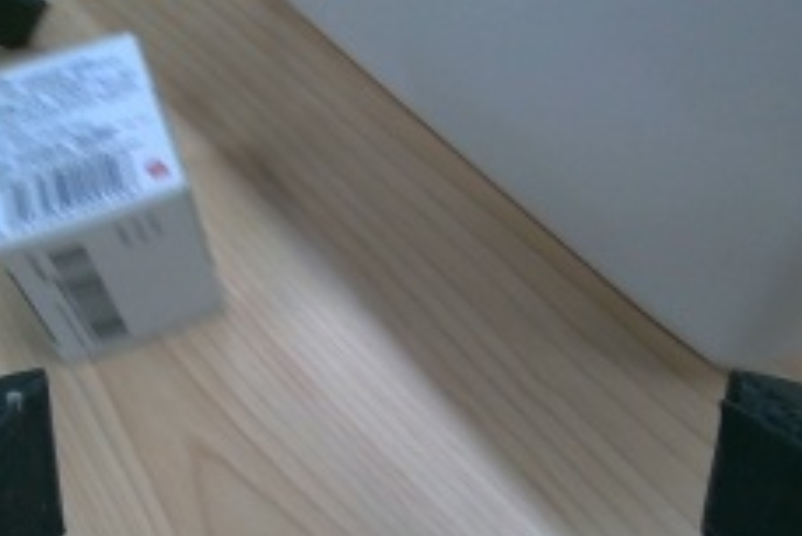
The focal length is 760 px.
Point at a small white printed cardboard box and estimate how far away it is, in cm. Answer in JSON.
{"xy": [96, 243], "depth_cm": 17.2}
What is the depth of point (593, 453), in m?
0.171
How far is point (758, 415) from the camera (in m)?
0.079
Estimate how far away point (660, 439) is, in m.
0.171
